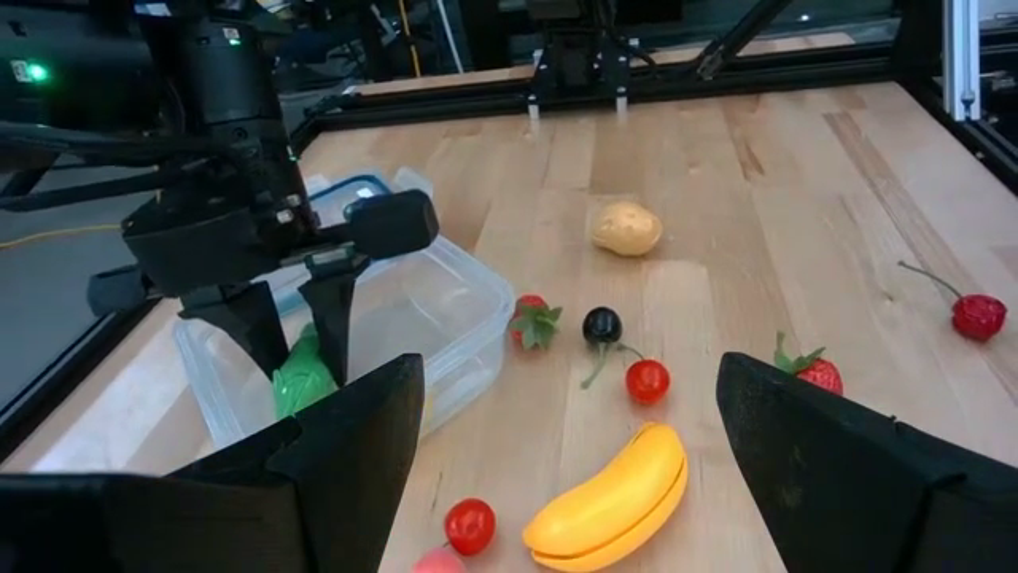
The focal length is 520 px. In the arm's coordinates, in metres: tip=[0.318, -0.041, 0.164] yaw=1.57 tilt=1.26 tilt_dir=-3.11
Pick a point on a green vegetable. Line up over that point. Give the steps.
Green vegetable: pixel (303, 382)
Where the gripper would land: below the picture
Gap right in the picture: about -0.141 m
Gap up in the picture: about 0.120 m
Picture right, in the arm's axes = (cos(yaw), sin(yaw)) = (cos(1.57), sin(1.57)) = (0.001, 1.000)
Picture up, in the arm's axes = (-sin(yaw), cos(yaw)) = (-1.000, 0.001)
Move = gap right * picture right + gap up * picture up = -0.141 * (0.001, 1.000) + 0.120 * (-1.000, 0.001) = (-0.120, -0.141) m
Target = tip + move = (0.318, -0.041) + (-0.120, -0.141) = (0.198, -0.182) m
Length of the move = sqrt((-0.120)^2 + (-0.141)^2) = 0.185 m
Lined up already (within 0.02 m)? 0.185 >= 0.02, so no
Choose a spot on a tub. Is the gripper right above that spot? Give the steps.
Tub: pixel (449, 311)
Where the gripper would land: below the picture
Gap right in the picture: about -0.076 m
Gap up in the picture: about 0.222 m
Picture right, in the arm's axes = (cos(yaw), sin(yaw)) = (cos(1.57), sin(1.57)) = (0.001, 1.000)
Picture up, in the arm's axes = (-sin(yaw), cos(yaw)) = (-1.000, 0.001)
Move = gap right * picture right + gap up * picture up = -0.076 * (0.001, 1.000) + 0.222 * (-1.000, 0.001) = (-0.222, -0.076) m
Target = tip + move = (0.318, -0.041) + (-0.222, -0.076) = (0.096, -0.117) m
Length of the move = sqrt((-0.222)^2 + (-0.076)^2) = 0.235 m
Lined up (within 0.02 m)? 0.235 >= 0.02, so no
